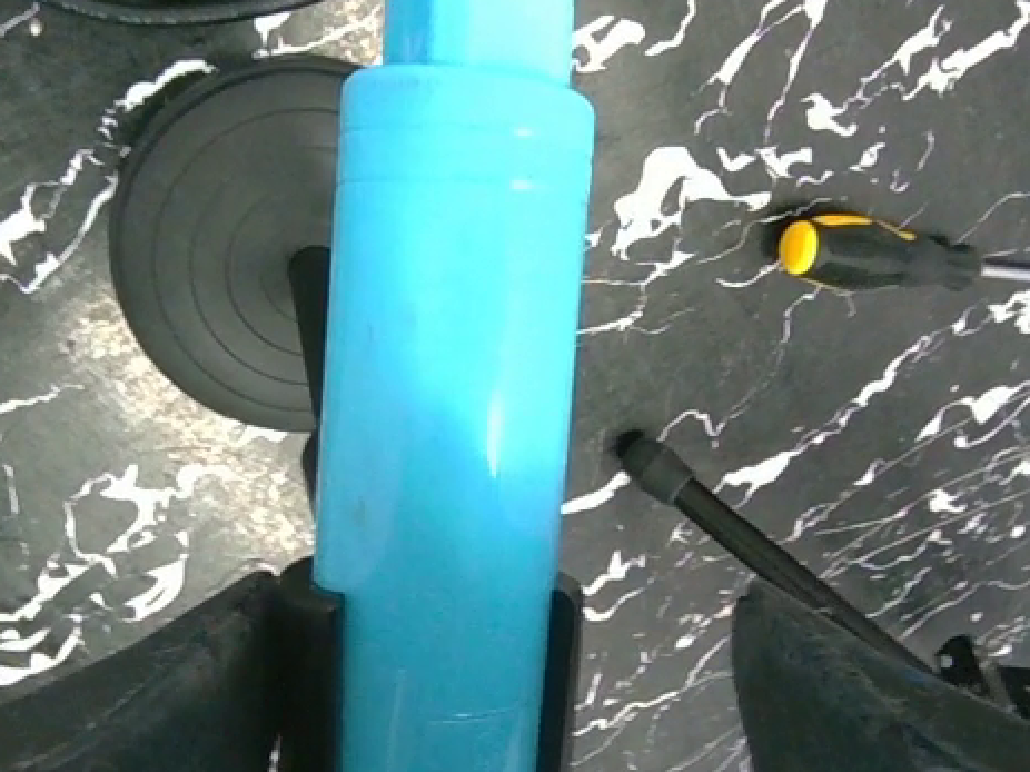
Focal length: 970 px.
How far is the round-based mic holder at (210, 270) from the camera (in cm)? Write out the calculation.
Physical size ≈ 10.2 cm
Opposite edges: (201, 404), (241, 68)
Apparent size = √((241 - 201)² + (404 - 68)²) = 338 px
Distance = focal length · physical size / apparent size = 970 · 10.2 / 338 = 29.3 cm
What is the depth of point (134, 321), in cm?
28.9
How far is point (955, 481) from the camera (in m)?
0.425
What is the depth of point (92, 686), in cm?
9.6
